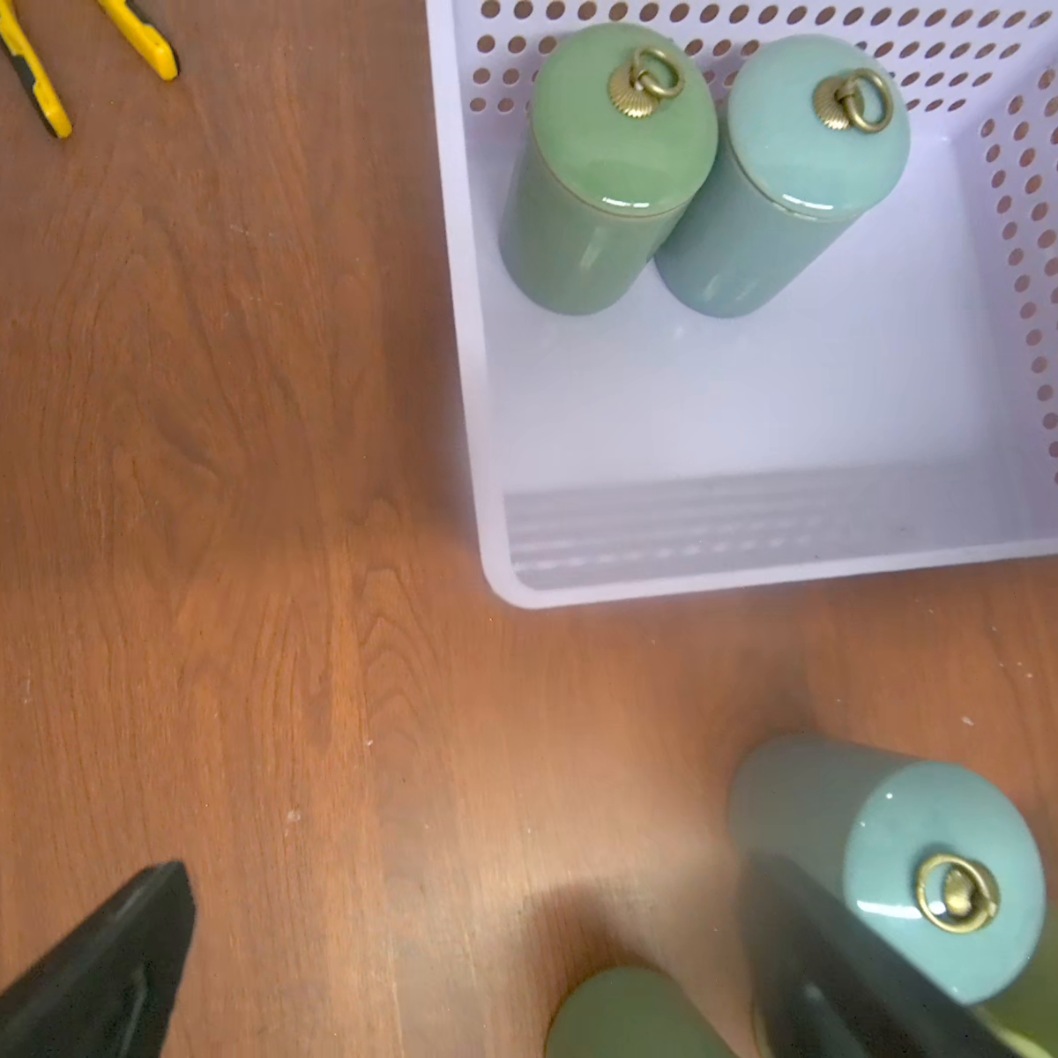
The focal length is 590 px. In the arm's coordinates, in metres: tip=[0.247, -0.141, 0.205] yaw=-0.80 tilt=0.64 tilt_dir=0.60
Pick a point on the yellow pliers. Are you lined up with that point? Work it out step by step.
Yellow pliers: pixel (20, 53)
Spot straight below the gripper: (423, 722)
Gap right in the image ~ -0.200 m
Gap up in the image ~ 0.305 m
Image right, in the arm's axes = (cos(yaw), sin(yaw)) = (cos(-0.80), sin(-0.80)) = (0.697, -0.717)
Image up, in the arm's axes = (-sin(yaw), cos(yaw)) = (0.717, 0.697)
Move = gap right * image right + gap up * image up = -0.200 * (0.697, -0.717) + 0.305 * (0.717, 0.697) = (0.079, 0.356) m
Target = tip + move = (0.247, -0.141) + (0.079, 0.356) = (0.326, 0.215) m
Length of the move = sqrt(0.079**2 + 0.356**2) = 0.365 m
Lined up (within 0.02 m)? 0.365 >= 0.02, so no
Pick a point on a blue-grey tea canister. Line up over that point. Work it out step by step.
Blue-grey tea canister: pixel (814, 145)
Spot straight below the gripper: (423, 722)
Gap right in the image ~ 0.154 m
Gap up in the image ~ 0.222 m
Image right, in the arm's axes = (cos(yaw), sin(yaw)) = (cos(-0.80), sin(-0.80)) = (0.697, -0.717)
Image up, in the arm's axes = (-sin(yaw), cos(yaw)) = (0.717, 0.697)
Move = gap right * image right + gap up * image up = 0.154 * (0.697, -0.717) + 0.222 * (0.717, 0.697) = (0.267, 0.044) m
Target = tip + move = (0.247, -0.141) + (0.267, 0.044) = (0.514, -0.097) m
Length of the move = sqrt(0.267**2 + 0.044**2) = 0.271 m
Lined up before moving (within 0.02 m)? 0.271 >= 0.02, so no
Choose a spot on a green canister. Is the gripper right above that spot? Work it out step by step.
Green canister: pixel (614, 163)
Spot straight below the gripper: (423, 722)
Gap right in the image ~ 0.071 m
Gap up in the image ~ 0.210 m
Image right, in the arm's axes = (cos(yaw), sin(yaw)) = (cos(-0.80), sin(-0.80)) = (0.697, -0.717)
Image up, in the arm's axes = (-sin(yaw), cos(yaw)) = (0.717, 0.697)
Move = gap right * image right + gap up * image up = 0.071 * (0.697, -0.717) + 0.210 * (0.717, 0.697) = (0.200, 0.095) m
Target = tip + move = (0.247, -0.141) + (0.200, 0.095) = (0.447, -0.046) m
Length of the move = sqrt(0.200**2 + 0.095**2) = 0.221 m
Lined up (within 0.02 m)? 0.221 >= 0.02, so no
